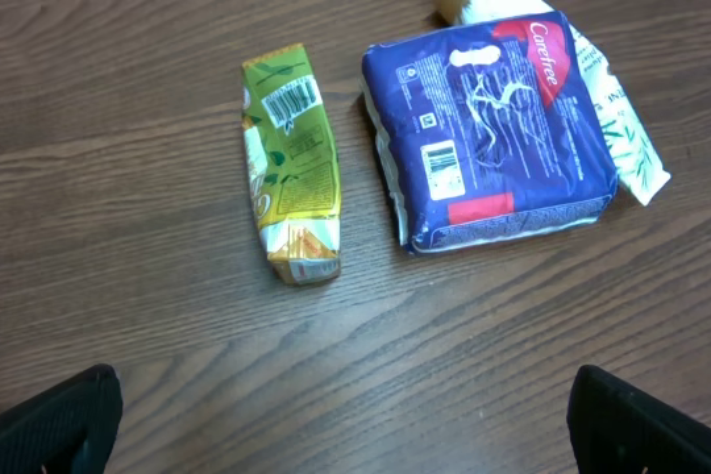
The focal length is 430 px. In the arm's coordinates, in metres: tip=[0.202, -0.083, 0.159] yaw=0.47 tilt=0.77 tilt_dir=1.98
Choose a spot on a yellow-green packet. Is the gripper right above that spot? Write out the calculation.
Yellow-green packet: pixel (290, 144)
Going straight down, the gripper lands at: (317, 379)
Offset right in the picture ~ -0.020 m
Offset up in the picture ~ 0.130 m
Picture right, in the arm's axes = (cos(yaw), sin(yaw)) = (cos(0.47), sin(0.47)) = (0.892, 0.453)
Picture up, in the arm's axes = (-sin(yaw), cos(yaw)) = (-0.453, 0.892)
Move = offset right * picture right + offset up * picture up = -0.020 * (0.892, 0.453) + 0.130 * (-0.453, 0.892) = (-0.077, 0.107) m
Target = tip + move = (0.202, -0.083) + (-0.077, 0.107) = (0.125, 0.024) m
Distance to move = sqrt((-0.077)**2 + 0.107**2) = 0.132 m
Lined up (within 0.02 m)? 0.132 >= 0.02, so no
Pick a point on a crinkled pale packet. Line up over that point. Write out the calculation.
Crinkled pale packet: pixel (644, 177)
Going straight down, the gripper lands at: (317, 379)
Offset right in the picture ~ 0.203 m
Offset up in the picture ~ 0.123 m
Picture right, in the arm's axes = (cos(yaw), sin(yaw)) = (cos(0.47), sin(0.47)) = (0.892, 0.453)
Picture up, in the arm's axes = (-sin(yaw), cos(yaw)) = (-0.453, 0.892)
Move = offset right * picture right + offset up * picture up = 0.203 * (0.892, 0.453) + 0.123 * (-0.453, 0.892) = (0.125, 0.202) m
Target = tip + move = (0.202, -0.083) + (0.125, 0.202) = (0.327, 0.119) m
Distance to move = sqrt(0.125**2 + 0.202**2) = 0.238 m
Already lined up (within 0.02 m)? 0.238 >= 0.02, so no
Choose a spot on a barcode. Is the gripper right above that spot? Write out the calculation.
Barcode: pixel (296, 98)
Going straight down, the gripper lands at: (317, 379)
Offset right in the picture ~ -0.017 m
Offset up in the picture ~ 0.152 m
Picture right, in the arm's axes = (cos(yaw), sin(yaw)) = (cos(0.47), sin(0.47)) = (0.892, 0.453)
Picture up, in the arm's axes = (-sin(yaw), cos(yaw)) = (-0.453, 0.892)
Move = offset right * picture right + offset up * picture up = -0.017 * (0.892, 0.453) + 0.152 * (-0.453, 0.892) = (-0.084, 0.128) m
Target = tip + move = (0.202, -0.083) + (-0.084, 0.128) = (0.118, 0.045) m
Distance to move = sqrt((-0.084)**2 + 0.128**2) = 0.153 m
Lined up (within 0.02 m)? 0.153 >= 0.02, so no
